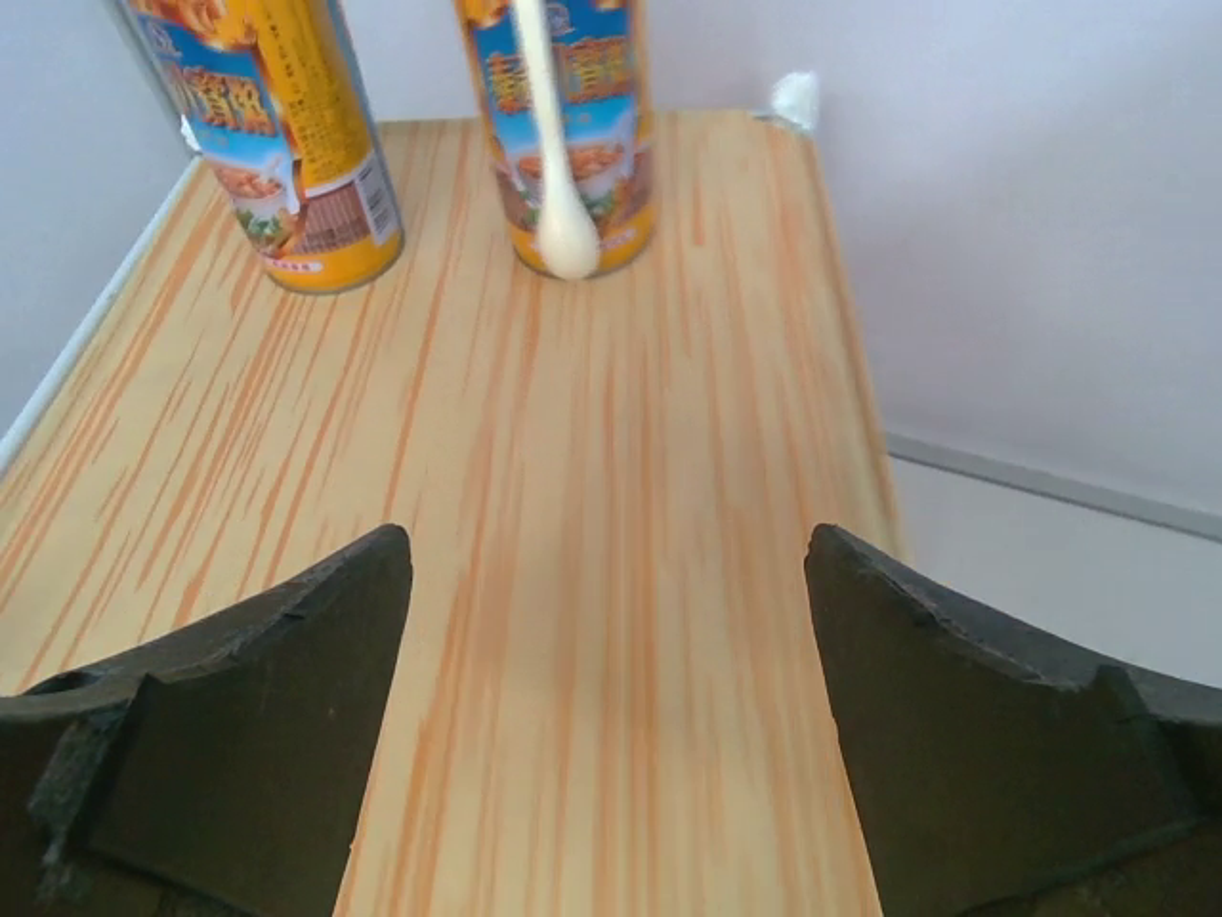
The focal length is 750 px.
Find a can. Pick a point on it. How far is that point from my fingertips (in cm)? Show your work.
Where the fingertips would meet: pixel (607, 542), depth ≈ 14.9 cm
Can: pixel (260, 75), depth ≈ 23.6 cm
Forward = object depth - fingertip depth = 23.6 - 14.9 = 8.7 cm
Right of the fingertips ≈ -11.2 cm
Down from the fingertips ≈ -13.9 cm
Distance = √(forward² + right² + down²) = √(8.7² + (-11.2)² + (-13.9)²) = 19.9 cm
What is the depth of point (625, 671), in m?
0.206
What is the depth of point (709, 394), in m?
0.266
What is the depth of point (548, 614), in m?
0.219
